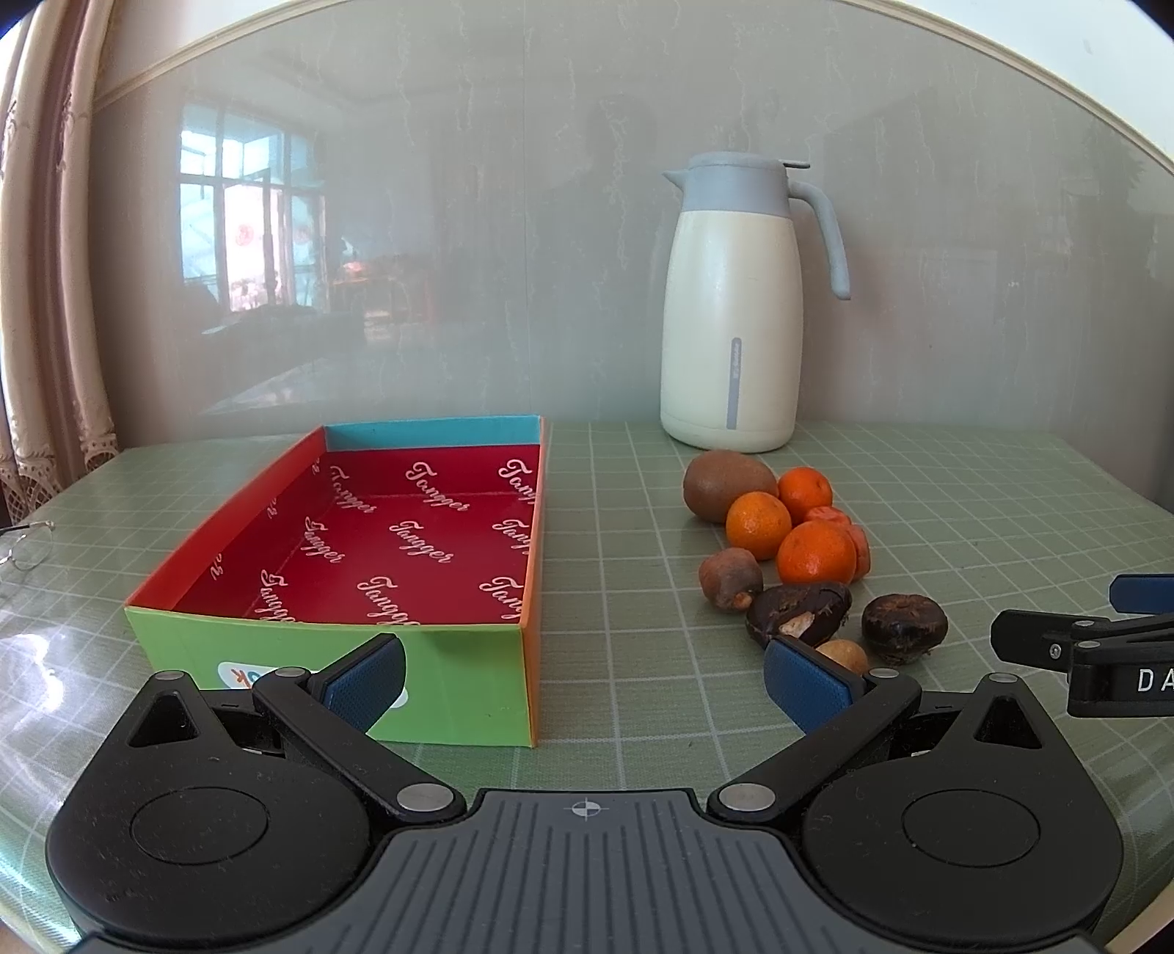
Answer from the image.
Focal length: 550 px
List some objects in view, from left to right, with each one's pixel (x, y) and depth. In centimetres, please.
open cardboard box: [426, 532]; 33.3 cm
brown kiwi: [714, 480]; 32.5 cm
dried shiitake mushroom: [730, 578]; 24.9 cm
white thermos jug: [732, 339]; 42.1 cm
dried shiitake mushroom: [812, 613]; 20.9 cm
dried shiitake mushroom: [898, 630]; 20.4 cm

